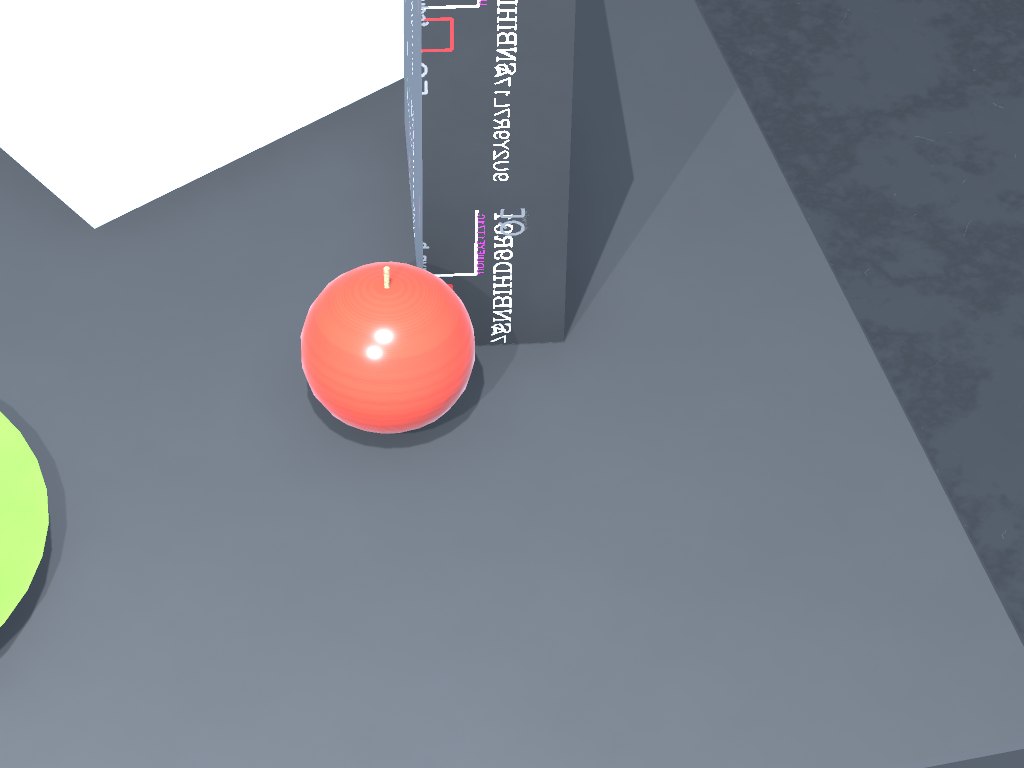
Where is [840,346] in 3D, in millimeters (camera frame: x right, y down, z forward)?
(147, -17, 1383)

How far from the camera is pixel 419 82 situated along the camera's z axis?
130.1 centimetres

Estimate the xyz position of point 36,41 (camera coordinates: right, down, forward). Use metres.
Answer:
(-0.215, -0.155, 1.396)

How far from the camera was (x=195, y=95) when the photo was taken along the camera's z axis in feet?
4.703

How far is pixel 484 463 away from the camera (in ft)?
4.344

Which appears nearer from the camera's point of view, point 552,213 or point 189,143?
point 552,213

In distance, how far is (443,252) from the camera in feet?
4.400

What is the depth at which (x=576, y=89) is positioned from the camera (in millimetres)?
1521

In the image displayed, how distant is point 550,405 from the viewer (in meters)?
1.352

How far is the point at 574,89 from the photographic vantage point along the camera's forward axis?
1.521 metres

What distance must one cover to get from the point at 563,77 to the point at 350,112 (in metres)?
0.244

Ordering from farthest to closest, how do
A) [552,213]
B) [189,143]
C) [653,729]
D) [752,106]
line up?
[752,106]
[189,143]
[552,213]
[653,729]

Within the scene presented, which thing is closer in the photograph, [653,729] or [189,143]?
[653,729]

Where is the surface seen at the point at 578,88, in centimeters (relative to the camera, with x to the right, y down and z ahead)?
(3.3, -14.6, 152.2)

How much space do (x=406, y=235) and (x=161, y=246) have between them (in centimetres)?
11.3

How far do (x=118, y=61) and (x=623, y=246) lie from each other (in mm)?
247

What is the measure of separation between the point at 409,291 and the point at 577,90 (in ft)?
0.832

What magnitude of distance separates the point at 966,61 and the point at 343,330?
176.8 centimetres

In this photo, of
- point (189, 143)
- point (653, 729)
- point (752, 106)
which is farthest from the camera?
point (752, 106)

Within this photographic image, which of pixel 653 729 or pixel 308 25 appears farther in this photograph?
pixel 308 25

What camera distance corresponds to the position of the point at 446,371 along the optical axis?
4.269ft

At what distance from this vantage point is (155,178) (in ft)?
4.743

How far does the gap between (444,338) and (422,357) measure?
13 mm
